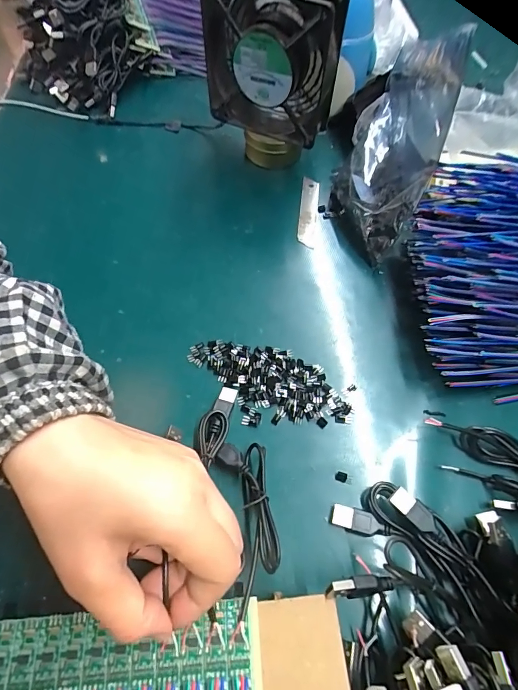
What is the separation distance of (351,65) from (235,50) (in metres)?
0.149

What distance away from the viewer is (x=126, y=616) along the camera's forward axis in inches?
6.89

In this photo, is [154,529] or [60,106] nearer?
[154,529]

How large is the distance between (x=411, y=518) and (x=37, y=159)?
0.621m

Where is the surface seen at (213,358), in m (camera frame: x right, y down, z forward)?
(-0.037, 0.011, 0.313)

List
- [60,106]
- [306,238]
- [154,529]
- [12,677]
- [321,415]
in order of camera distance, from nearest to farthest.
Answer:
[154,529] → [12,677] → [321,415] → [306,238] → [60,106]

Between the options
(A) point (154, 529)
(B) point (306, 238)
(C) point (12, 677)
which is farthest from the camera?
(B) point (306, 238)

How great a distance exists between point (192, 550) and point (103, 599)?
4.6 cm

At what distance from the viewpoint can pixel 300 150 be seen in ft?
1.293

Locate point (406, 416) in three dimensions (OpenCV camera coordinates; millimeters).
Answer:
(113, 55, 295)

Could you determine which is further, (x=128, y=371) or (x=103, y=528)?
(x=128, y=371)

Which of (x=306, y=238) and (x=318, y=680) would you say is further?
(x=306, y=238)

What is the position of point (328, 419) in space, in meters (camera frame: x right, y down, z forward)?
(0.053, 0.056, 0.292)

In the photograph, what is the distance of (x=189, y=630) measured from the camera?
0.201 meters

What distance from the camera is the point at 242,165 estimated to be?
17.28 inches

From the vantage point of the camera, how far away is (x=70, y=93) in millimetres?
454

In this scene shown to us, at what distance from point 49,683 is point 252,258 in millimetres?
320

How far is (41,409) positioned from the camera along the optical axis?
186mm

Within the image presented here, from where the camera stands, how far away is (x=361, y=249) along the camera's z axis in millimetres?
360

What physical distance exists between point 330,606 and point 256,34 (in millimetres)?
416

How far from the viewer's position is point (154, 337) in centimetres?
32.7

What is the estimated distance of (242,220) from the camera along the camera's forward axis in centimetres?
39.0

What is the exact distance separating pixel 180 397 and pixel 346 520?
5.80 inches
